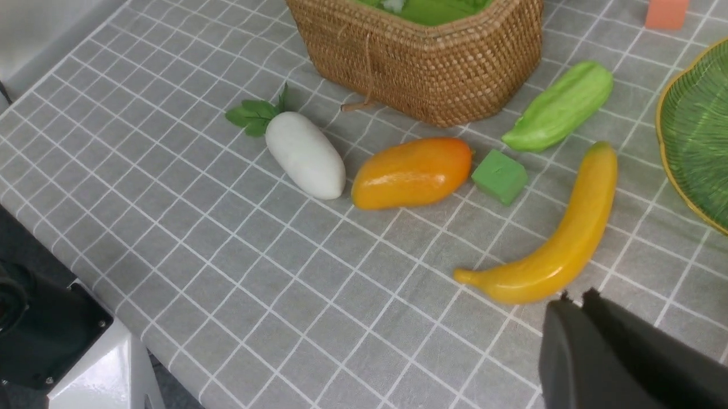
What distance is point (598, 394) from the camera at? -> 7.7 cm.
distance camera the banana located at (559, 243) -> 42.9 cm.
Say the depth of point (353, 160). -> 58.1 cm.
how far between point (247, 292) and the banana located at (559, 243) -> 30.3 cm.
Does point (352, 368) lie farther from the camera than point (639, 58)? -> No.
